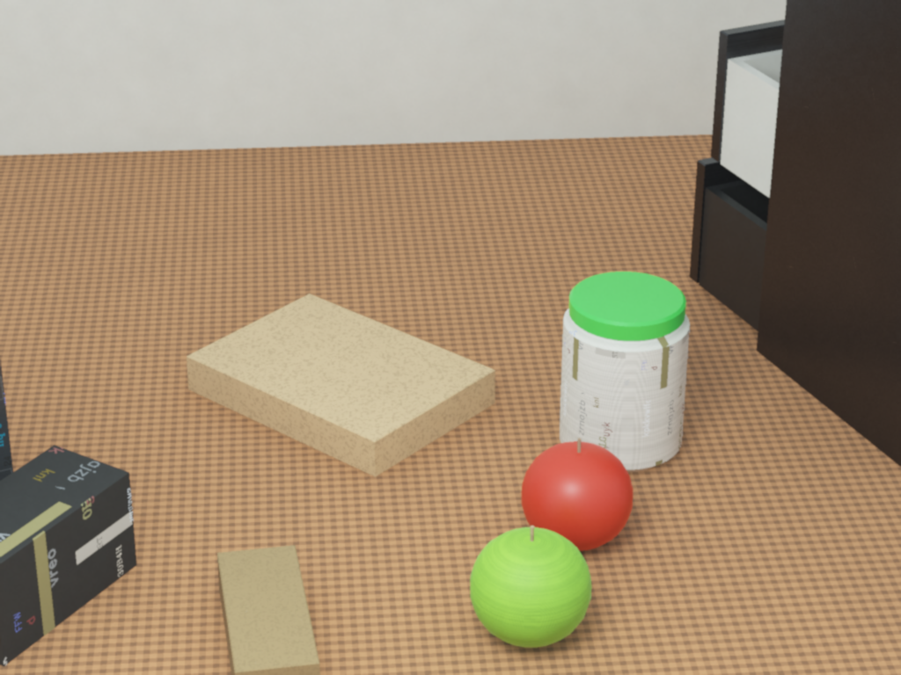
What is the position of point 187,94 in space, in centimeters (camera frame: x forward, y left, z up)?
(196.8, 24.8, 22.9)

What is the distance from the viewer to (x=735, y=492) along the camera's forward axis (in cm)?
147.1

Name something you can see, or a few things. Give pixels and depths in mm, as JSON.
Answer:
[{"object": "jar", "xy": [626, 366], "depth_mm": 1445}]

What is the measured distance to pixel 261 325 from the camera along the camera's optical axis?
63.81 inches

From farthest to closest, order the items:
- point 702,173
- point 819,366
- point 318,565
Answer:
point 702,173
point 819,366
point 318,565

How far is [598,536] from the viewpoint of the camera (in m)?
1.378

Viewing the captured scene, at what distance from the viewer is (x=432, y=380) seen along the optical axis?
1.547 m

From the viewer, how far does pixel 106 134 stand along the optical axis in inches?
77.97

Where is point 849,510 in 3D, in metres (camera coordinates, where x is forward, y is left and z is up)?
(1.452, -0.278, -0.120)

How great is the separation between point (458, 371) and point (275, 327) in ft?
0.515

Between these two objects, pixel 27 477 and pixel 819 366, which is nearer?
pixel 27 477

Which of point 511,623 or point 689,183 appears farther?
point 689,183

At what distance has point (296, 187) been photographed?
1.920 meters

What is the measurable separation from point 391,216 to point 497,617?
65.3 cm

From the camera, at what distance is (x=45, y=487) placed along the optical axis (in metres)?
1.335

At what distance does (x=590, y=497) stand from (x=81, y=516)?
12.94 inches

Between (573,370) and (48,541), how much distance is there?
0.392 m

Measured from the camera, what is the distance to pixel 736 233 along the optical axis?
166.5 cm
